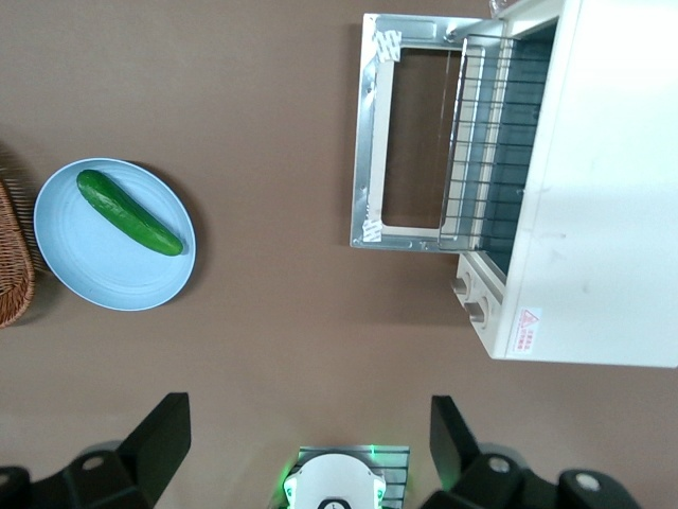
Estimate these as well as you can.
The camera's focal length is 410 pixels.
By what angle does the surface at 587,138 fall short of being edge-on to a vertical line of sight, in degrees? 90
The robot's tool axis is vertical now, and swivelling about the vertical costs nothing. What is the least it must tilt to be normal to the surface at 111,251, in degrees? 1
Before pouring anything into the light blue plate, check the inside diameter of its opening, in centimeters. 20
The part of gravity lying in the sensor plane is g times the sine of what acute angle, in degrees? 20
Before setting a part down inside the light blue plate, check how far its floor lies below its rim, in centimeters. 2
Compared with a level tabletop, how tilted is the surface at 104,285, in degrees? 21
